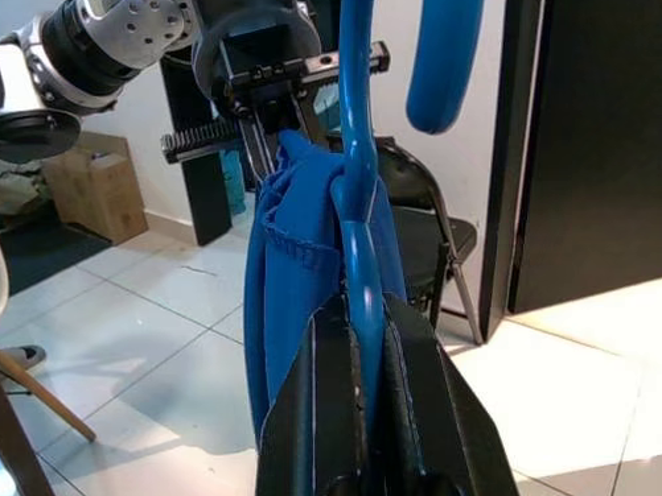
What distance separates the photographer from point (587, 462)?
101.5 centimetres

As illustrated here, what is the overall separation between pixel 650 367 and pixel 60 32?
1.24 m

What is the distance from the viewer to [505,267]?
1.18 metres

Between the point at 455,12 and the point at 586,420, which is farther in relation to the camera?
the point at 586,420

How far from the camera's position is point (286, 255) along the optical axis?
0.402 ft

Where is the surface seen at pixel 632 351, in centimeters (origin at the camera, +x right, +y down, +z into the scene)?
(65.8, 22.6, 118.7)

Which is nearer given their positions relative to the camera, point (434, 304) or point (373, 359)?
point (373, 359)

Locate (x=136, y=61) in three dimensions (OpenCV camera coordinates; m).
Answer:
(-0.122, -0.117, 0.329)

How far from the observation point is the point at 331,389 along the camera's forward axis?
0.235 feet

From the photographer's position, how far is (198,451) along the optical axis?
1103mm

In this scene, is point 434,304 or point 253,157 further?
point 434,304

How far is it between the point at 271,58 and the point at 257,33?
1.3 cm

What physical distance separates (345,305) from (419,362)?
16mm

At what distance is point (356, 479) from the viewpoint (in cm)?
6.3

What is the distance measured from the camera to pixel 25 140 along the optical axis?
34.5 centimetres

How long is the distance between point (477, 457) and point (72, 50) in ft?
1.13

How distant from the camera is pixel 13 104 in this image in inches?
12.96

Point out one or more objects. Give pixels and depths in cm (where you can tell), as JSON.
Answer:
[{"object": "hanger", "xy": [356, 125]}, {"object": "garment", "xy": [292, 271], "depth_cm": 12.0}]
